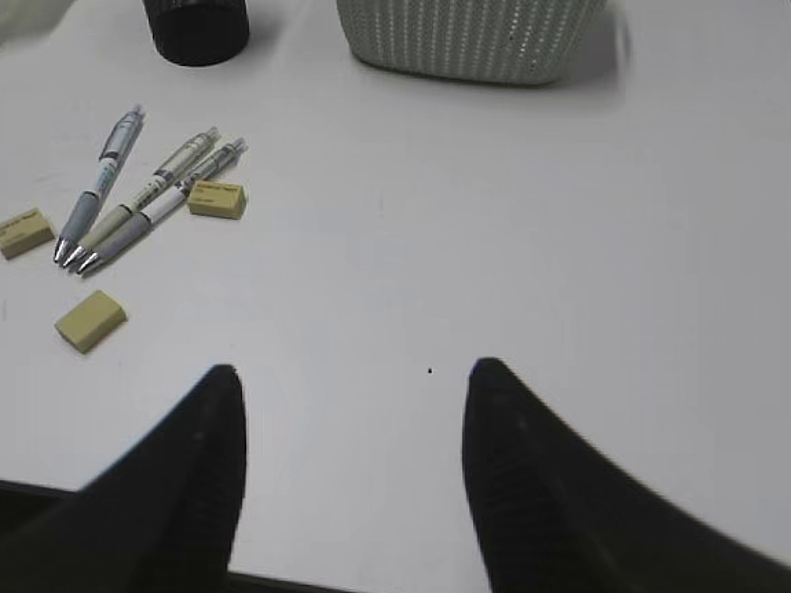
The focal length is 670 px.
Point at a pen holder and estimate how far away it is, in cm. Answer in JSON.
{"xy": [194, 7], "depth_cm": 48.8}
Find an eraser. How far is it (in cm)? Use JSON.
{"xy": [94, 319], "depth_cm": 37.2}
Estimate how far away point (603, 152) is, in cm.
46.7
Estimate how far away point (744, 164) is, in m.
0.459
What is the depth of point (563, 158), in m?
0.463
